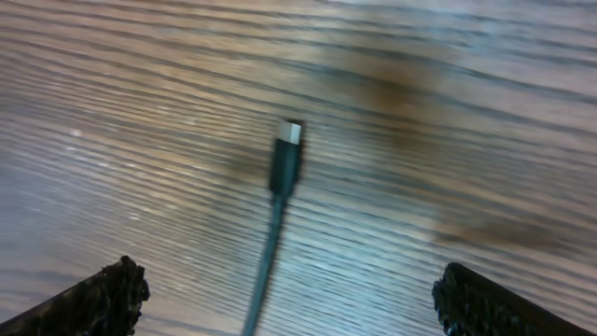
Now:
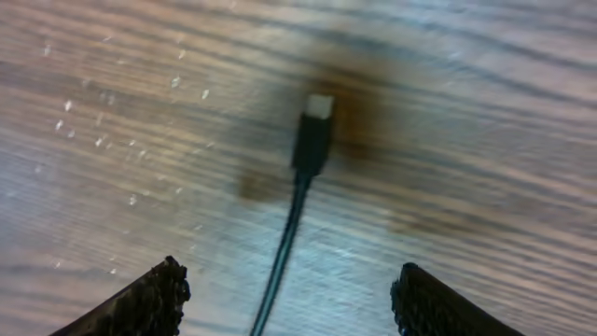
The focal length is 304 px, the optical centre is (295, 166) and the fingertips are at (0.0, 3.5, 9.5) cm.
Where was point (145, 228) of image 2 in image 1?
[148, 240]
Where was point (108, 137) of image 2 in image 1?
[112, 160]
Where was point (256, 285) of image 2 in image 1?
[248, 294]
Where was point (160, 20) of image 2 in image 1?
[150, 55]
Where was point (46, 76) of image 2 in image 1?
[57, 106]
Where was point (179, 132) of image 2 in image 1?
[172, 155]
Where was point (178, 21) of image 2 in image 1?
[165, 56]
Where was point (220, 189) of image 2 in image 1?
[209, 206]
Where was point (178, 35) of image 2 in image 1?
[166, 68]
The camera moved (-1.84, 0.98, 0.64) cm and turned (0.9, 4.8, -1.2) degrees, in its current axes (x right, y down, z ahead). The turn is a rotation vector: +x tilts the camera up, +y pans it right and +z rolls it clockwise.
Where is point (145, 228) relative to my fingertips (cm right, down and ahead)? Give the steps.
Match in image 1: (148, 240)
Lens distortion: small
With the camera's turn undone = (148, 240) rotated by (-0.9, -4.8, 1.2) degrees = (113, 245)
Disparity in x = 113 - 145 = -32 px
Pixels from centre = 113 - 295 = -182 px
Depth = (focal length * move right - pixels from centre * move ahead) / disparity = (304 * (-1.84) - (-182) * 0.64) / (-32) = (-559.36 - (-116.48)) / (-32) = -442.88 / (-32) = 13.8 cm
Right of the camera = (x - centre x) * depth / focal length = (145 - 295) * 13.8 / 304 = -6.8 cm
Down from the camera = (y - centre y) * depth / focal length = (228 - 166) * 13.8 / 304 = 2.8 cm
From the fingertips = (right, down, depth) - fingertips = (-6.8, 2.8, 13.8) - (0.0, 3.5, 9.5) = (-6.8, -0.7, 4.3) cm
If I closed now, would that point be between the fingertips? no
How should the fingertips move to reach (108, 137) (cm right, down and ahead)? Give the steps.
Match in image 1: (112, 160)
Lens distortion: small
With the camera's turn undone = (112, 160) rotated by (-0.9, -4.8, 1.2) degrees = (76, 160)
Disparity in x = 76 - 108 = -32 px
Pixels from centre = 76 - 295 = -219 px
Depth = (focal length * move right - pixels from centre * move ahead) / disparity = (304 * (-1.84) - (-219) * 0.64) / (-32) = (-559.36 - (-140.16)) / (-32) = -419.2 / (-32) = 13.1 cm
Right of the camera ≈ -8.2 cm
Down from the camera ≈ -1.3 cm
From the fingertips = (right, down, depth) - fingertips = (-8.2, -1.3, 13.1) - (0.0, 3.5, 9.5) = (-8.2, -4.8, 3.6) cm
If I closed now, would that point be between the fingertips? no
